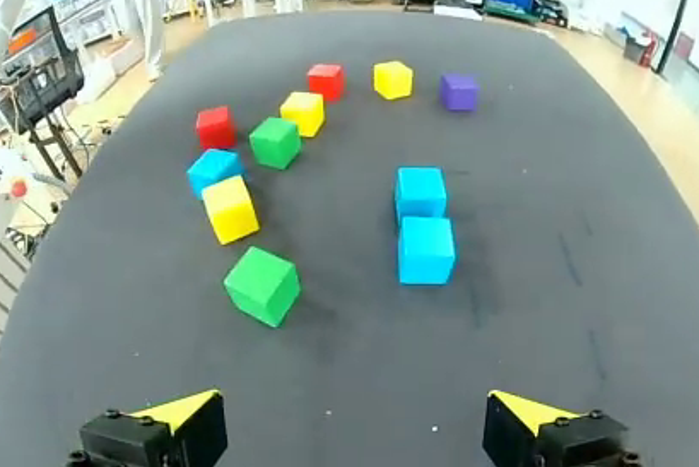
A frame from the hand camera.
The blue cube @ (428, 247) width, in mm?
Roughly 33 millimeters.
The small yellow cube @ (393, 77) — depth, in mm?
About 334 millimeters.
Find the distance between the blue cube @ (428, 247) and the camera. [mm]
Its depth is about 206 millimeters.
